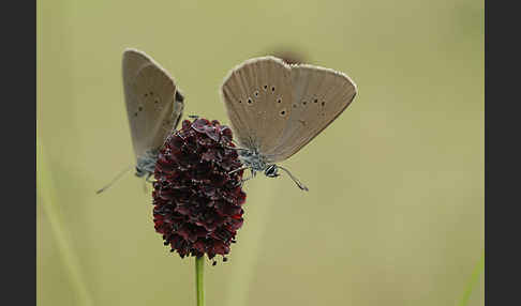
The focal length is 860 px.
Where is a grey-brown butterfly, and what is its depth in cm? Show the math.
Location: (148, 108)
Edge pixels: (147, 180), (148, 56)
Size in pixels = sqrt((148 - 147)**2 + (180 - 56)**2) = 124 px
Actual size ~ 1.9 cm
Distance from the camera = focal length * actual size / size in pixels = 860 * 1.9 / 124 = 13.2 cm
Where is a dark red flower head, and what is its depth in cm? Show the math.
Location: (198, 189)
Edge pixels: (197, 256), (199, 119)
Size in pixels = sqrt((199 - 197)**2 + (256 - 119)**2) = 137 px
Actual size ~ 1.9 cm
Distance from the camera = focal length * actual size / size in pixels = 860 * 1.9 / 137 = 11.9 cm
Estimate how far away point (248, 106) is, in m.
0.13
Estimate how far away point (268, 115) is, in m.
0.13
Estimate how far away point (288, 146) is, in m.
0.13
